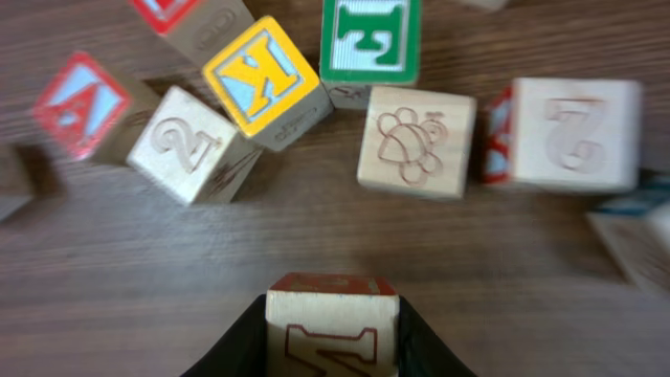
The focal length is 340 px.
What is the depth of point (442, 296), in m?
0.128
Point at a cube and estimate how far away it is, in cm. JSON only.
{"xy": [262, 79], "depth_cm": 11.0}
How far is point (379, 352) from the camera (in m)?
0.077
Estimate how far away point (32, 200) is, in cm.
15.8
